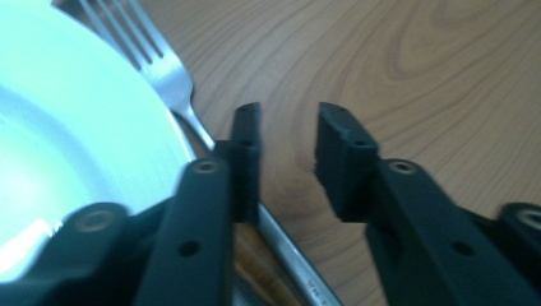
Prompt: From this vantage point, how far off is pixel x=351, y=274, in centimetres? Roughly is fine. Format: JSON
Response: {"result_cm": 13}

Prompt: Along the viewing direction, how far away is the silver metal fork @ x=167, y=77, in centimetres? Roughly is fine. Format: JSON
Response: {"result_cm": 13}

Prompt: how far away is pixel x=92, y=110 from pixel x=128, y=167
In centimetres, please. Roughly is fine. Format: JSON
Response: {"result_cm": 2}

Prompt: Determine whether pixel x=277, y=185 or pixel x=217, y=195 is closer to the camera. Format: JSON
Response: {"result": "pixel x=217, y=195"}

Prompt: Determine whether pixel x=92, y=110 is positioned farther from the camera than pixel x=489, y=69. Format: JSON
Response: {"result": false}

Prompt: From where this photo was taken, how far away is pixel x=128, y=167, in centimetres? Roughly is fine. Format: JSON
Response: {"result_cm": 9}

Prompt: camera to pixel x=266, y=52 distance pls
In centimetres, please. Roughly is fine. Format: JSON
Response: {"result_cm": 14}

Prompt: What's the as-the-crow-flies distance from the silver metal fork @ x=167, y=77 to pixel x=277, y=185, in centimetres? Roughly is fine. Format: JSON
Response: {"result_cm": 7}

